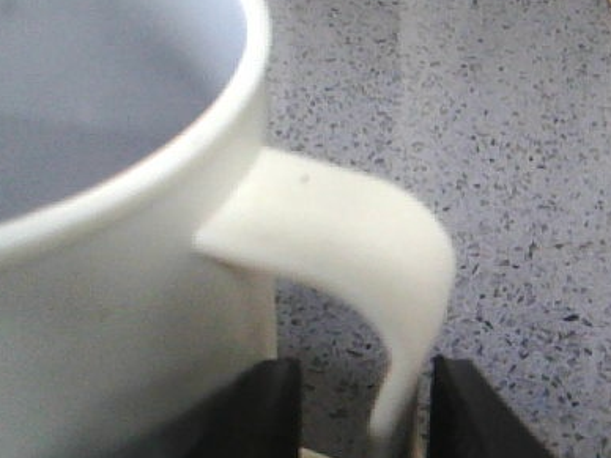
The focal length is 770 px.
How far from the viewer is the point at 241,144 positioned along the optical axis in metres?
0.09

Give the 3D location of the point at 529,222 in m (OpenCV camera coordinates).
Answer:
(0.062, -0.002, 0.209)

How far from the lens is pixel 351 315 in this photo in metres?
0.19

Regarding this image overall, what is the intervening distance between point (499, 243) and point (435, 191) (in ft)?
0.09

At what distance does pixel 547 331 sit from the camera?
18.2 centimetres

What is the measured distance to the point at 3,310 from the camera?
0.07 metres

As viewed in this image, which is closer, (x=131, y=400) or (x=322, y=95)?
(x=131, y=400)

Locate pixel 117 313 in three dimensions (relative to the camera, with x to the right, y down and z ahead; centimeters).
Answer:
(-1.9, 0.9, 8.2)

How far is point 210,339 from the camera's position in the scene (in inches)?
3.80

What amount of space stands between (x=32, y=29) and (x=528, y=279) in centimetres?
12.8

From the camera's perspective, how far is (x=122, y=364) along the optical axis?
8.7 centimetres

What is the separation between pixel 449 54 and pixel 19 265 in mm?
221

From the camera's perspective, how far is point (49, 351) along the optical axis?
0.08 m

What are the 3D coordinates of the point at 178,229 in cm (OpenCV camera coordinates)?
(-1.3, 0.0, 8.2)

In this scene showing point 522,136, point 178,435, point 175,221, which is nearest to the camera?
point 175,221

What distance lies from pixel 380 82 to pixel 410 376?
0.18 m

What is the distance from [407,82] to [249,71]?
17.8 centimetres

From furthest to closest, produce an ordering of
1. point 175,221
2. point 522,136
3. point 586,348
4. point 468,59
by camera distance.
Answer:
point 468,59 → point 522,136 → point 586,348 → point 175,221

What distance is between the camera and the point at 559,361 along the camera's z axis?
176 millimetres

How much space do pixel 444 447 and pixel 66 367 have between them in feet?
0.16

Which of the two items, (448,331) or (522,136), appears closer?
(448,331)

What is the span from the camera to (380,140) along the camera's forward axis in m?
0.24

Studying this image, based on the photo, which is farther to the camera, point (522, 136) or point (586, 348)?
point (522, 136)
